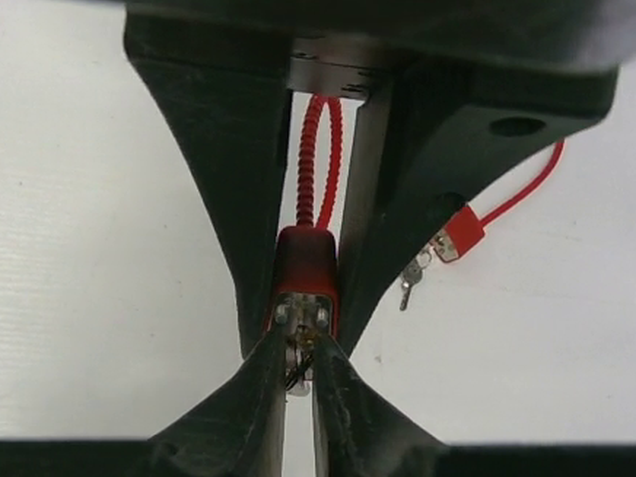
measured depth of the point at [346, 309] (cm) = 14.7
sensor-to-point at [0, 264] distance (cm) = 26.2
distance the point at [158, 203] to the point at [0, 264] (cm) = 8.3
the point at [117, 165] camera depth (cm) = 30.2
